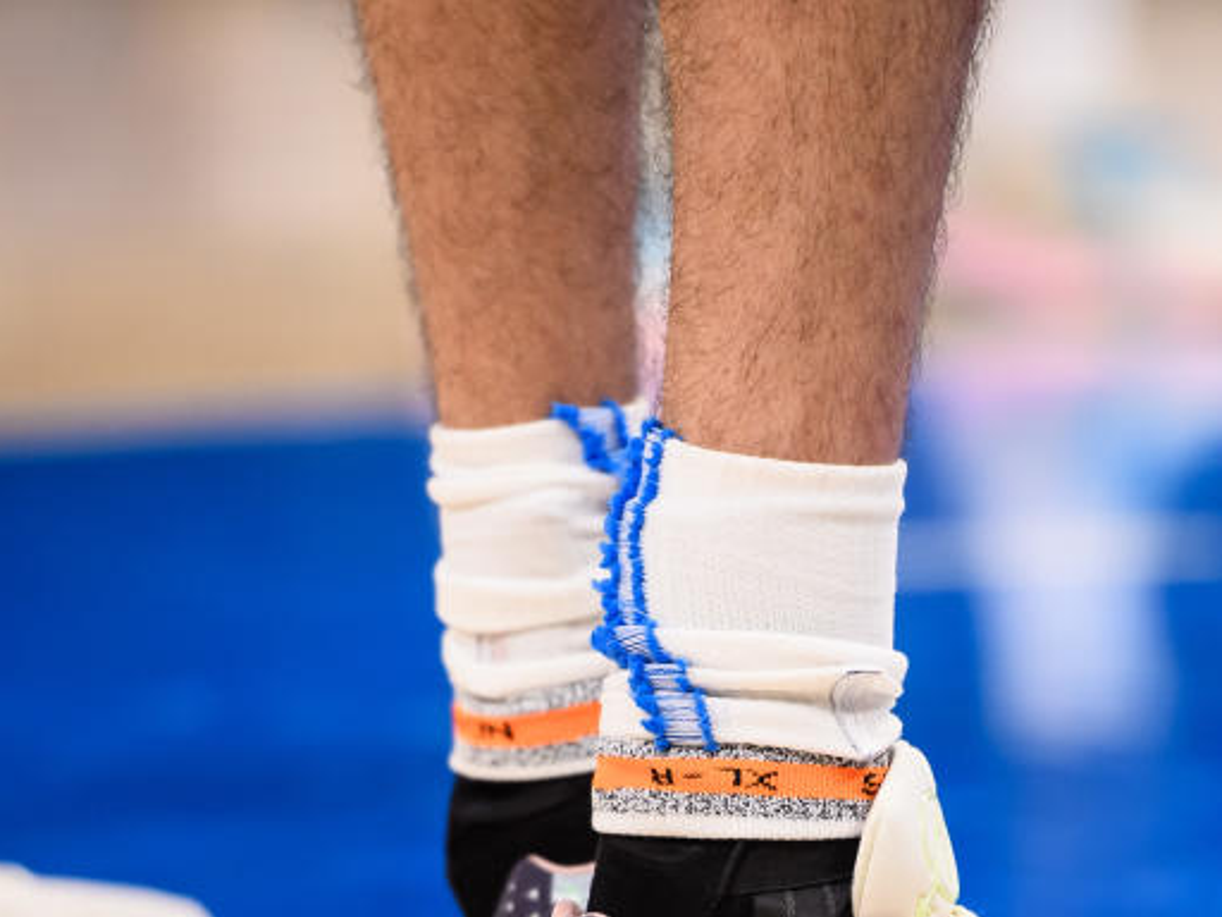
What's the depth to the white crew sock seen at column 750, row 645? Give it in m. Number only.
1.52
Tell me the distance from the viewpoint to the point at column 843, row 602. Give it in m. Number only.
1.54
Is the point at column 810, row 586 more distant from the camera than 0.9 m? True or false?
True
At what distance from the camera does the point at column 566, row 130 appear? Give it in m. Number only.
1.74
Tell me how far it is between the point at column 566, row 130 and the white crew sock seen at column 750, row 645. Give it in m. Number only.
0.29
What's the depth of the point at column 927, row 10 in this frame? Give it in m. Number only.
1.52
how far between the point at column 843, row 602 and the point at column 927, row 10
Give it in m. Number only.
0.18
